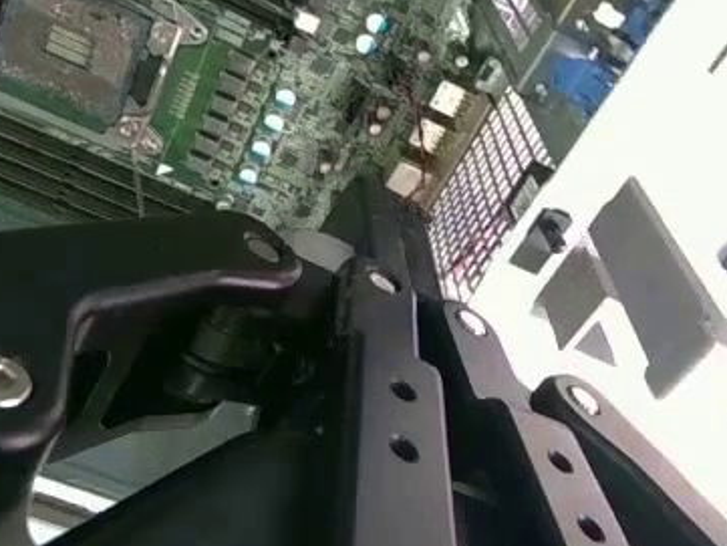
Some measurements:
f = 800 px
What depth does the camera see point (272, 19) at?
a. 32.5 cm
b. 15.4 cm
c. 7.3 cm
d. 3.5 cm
a
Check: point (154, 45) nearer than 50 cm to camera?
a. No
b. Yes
b
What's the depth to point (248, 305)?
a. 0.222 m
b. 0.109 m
b
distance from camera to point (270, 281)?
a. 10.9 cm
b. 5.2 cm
a
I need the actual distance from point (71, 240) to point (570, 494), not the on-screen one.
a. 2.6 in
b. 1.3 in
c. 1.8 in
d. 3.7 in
a
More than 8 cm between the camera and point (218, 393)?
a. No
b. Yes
b
